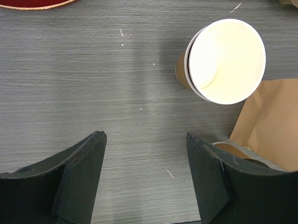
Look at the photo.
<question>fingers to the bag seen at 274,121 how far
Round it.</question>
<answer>About 20 cm</answer>
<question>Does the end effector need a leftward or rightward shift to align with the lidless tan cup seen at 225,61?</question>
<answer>Right</answer>
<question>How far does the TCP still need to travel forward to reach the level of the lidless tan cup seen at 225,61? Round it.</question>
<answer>About 13 cm</answer>
